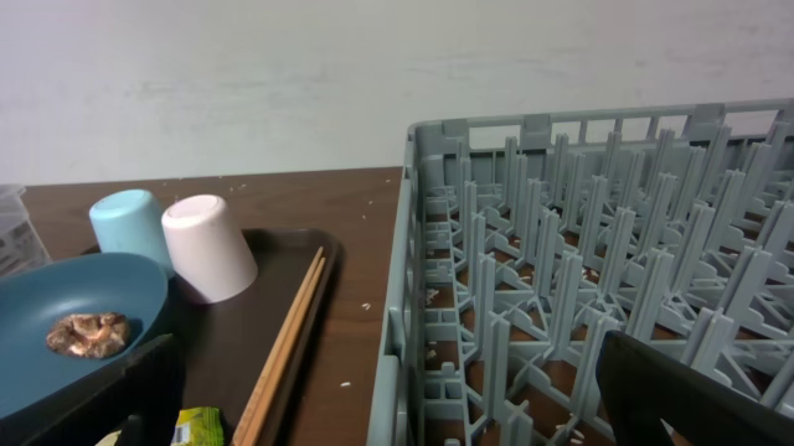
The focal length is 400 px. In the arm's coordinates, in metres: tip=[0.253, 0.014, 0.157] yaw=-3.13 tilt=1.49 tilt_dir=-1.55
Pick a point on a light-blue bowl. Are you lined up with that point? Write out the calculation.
Light-blue bowl: pixel (97, 283)
Where the gripper would land if lowered vertically: below the picture
Gap right in the picture ≈ -0.290 m
Gap up in the picture ≈ 0.226 m
Picture right, in the arm's axes = (cos(yaw), sin(yaw)) = (cos(-3.13), sin(-3.13)) = (-1.000, -0.012)
Picture up, in the arm's axes = (-sin(yaw), cos(yaw)) = (0.012, -1.000)
Move = gap right × picture right + gap up × picture up = -0.290 × (-1.000, -0.012) + 0.226 × (0.012, -1.000) = (0.293, -0.223) m
Target = tip + move = (0.253, 0.014) + (0.293, -0.223) = (0.546, -0.209) m
Length of the move = √(0.293² + (-0.223)²) = 0.368 m
Lined up (within 0.02 m)? 0.368 ≥ 0.02, so no
